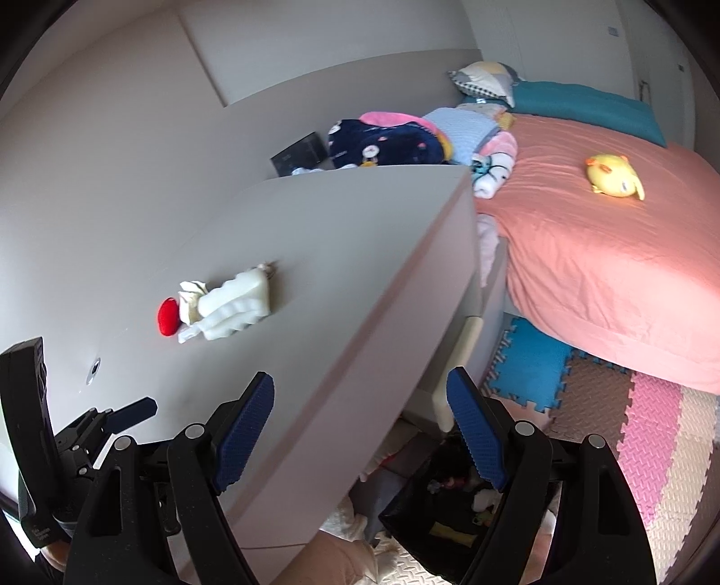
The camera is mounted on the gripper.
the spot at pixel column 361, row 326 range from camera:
20.6 centimeters
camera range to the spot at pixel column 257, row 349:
22.5 centimeters
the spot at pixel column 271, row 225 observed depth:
38.6 centimeters
